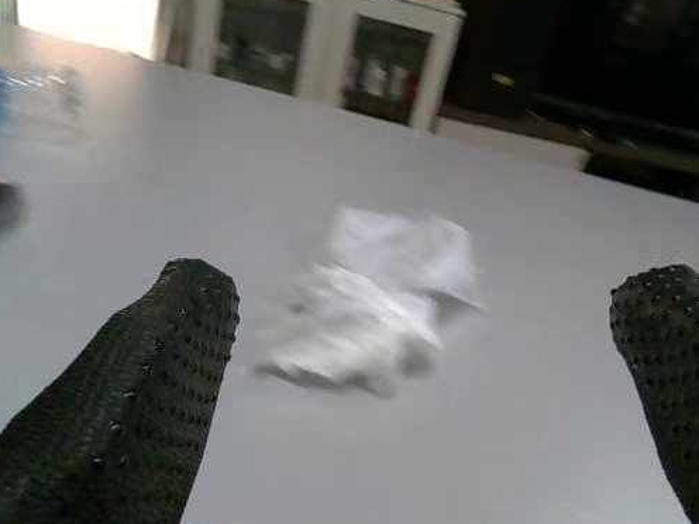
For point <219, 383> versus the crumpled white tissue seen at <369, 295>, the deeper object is the crumpled white tissue seen at <369, 295>.
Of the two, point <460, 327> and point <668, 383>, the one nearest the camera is point <668, 383>.
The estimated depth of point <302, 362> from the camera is 272 millimetres.
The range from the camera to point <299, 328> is 294 millimetres.
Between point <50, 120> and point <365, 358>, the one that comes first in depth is point <365, 358>.
